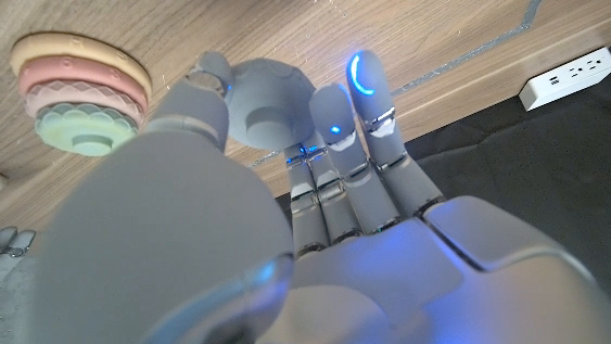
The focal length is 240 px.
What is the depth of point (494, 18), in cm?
32.2
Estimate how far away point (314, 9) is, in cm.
24.0
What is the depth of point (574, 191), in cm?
50.6
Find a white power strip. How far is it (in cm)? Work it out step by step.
Position in the image: (584, 72)
Opposite edges: (561, 65), (573, 92)
Size in the image = √((573 − 561)² + (92 − 65)²) = 30 px
True size ≈ 6.0 cm
Depth = focal length × true size ÷ size in the image = 240 × 6.0 ÷ 30 = 48.0 cm
